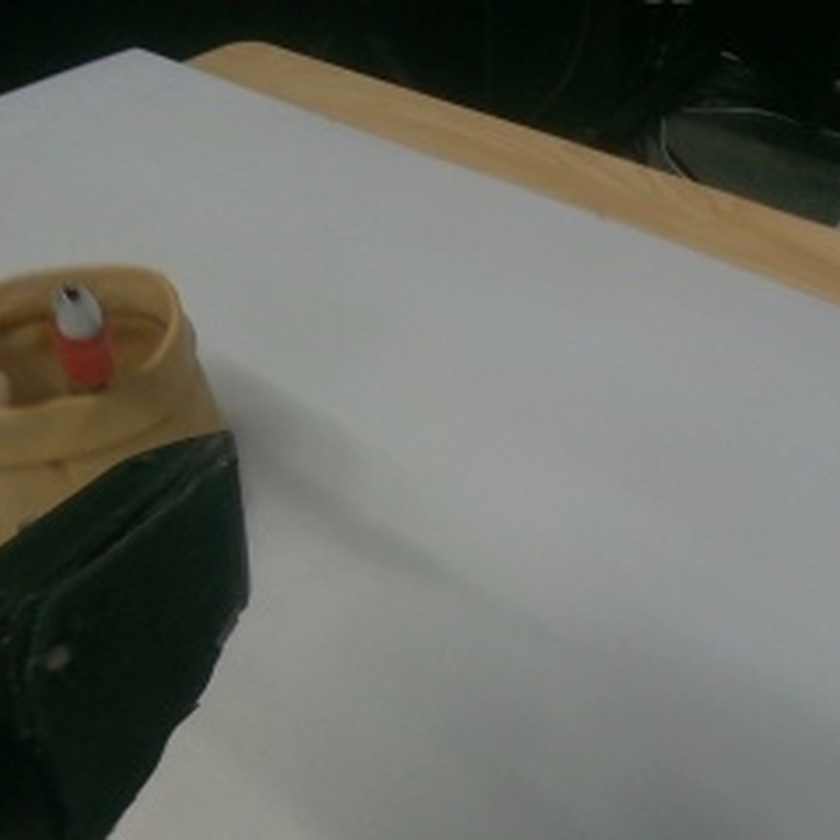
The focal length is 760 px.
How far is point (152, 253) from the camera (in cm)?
37.7
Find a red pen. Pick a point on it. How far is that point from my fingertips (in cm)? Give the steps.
Where the fingertips would meet: at (597, 464), depth: about 11.2 cm
Red pen: at (78, 330), depth: about 18.5 cm
Forward = object depth - fingertip depth = 18.5 - 11.2 = 7.3 cm
Right of the fingertips: about -12.1 cm
Down from the fingertips: about -2.8 cm
Straight-line distance = sqrt(forward^2 + right^2 + down^2) = sqrt(7.3^2 + (-12.1)^2 + (-2.8)^2) = 14.4 cm
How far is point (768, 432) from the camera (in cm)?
30.0
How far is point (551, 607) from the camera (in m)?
0.24
